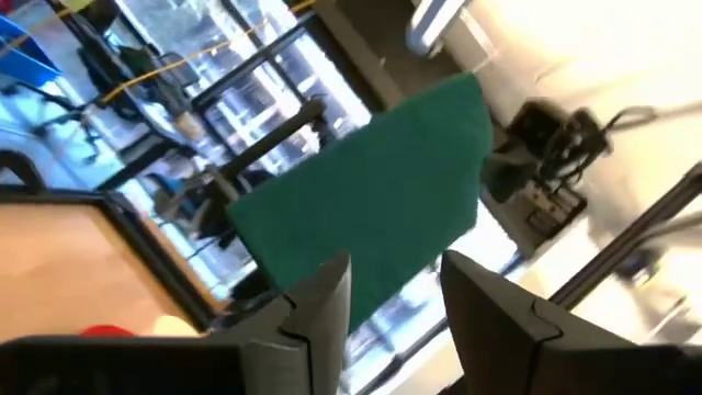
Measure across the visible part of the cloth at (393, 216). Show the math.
Physical span ≈ 12.4 cm
Edges: (345, 137), (425, 267)
Apparent span = √((425 − 345)² + (267 − 137)²) = 153 px
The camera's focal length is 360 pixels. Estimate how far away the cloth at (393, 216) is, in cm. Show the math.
Depth = focal length × physical span / apparent span = 360 × 12.4 / 153 = 29.2 cm
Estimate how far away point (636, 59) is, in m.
2.13
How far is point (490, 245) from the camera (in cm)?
355.3
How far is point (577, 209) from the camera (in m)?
0.40
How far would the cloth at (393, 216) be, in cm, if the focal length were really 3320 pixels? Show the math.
Depth = focal length × physical span / apparent span = 3320 × 12.4 / 153 = 269.1 cm
